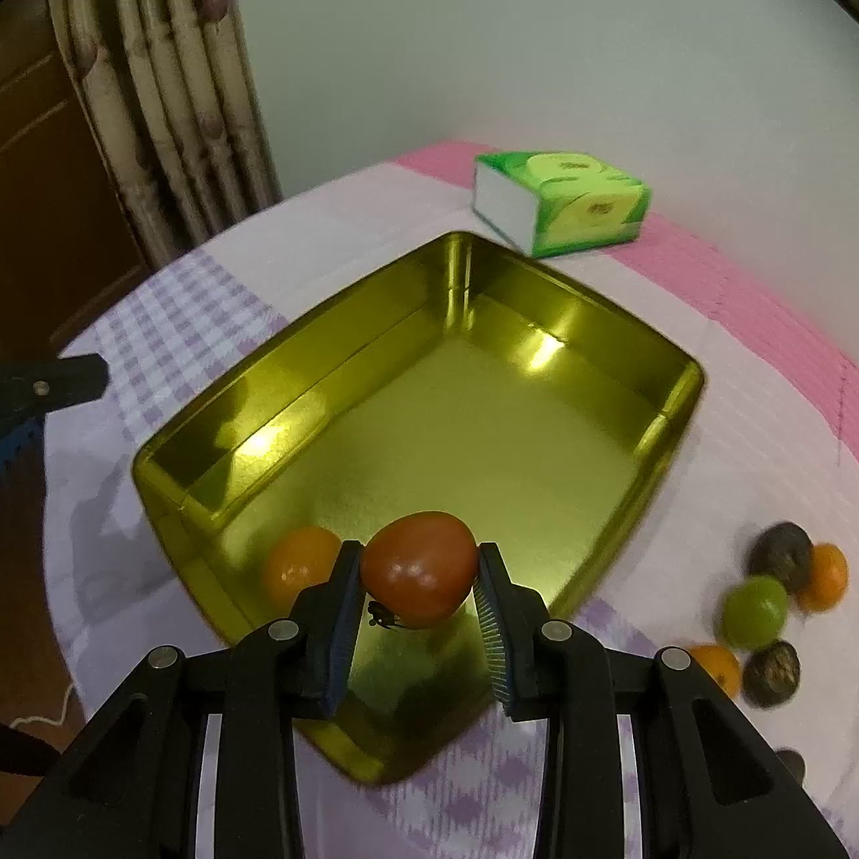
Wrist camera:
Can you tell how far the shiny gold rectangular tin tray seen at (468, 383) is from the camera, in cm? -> 22.6 cm
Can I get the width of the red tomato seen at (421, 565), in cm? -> 3.1 cm
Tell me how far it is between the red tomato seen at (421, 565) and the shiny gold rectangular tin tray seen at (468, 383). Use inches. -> 5.8 in
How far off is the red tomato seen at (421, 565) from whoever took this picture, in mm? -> 97 mm
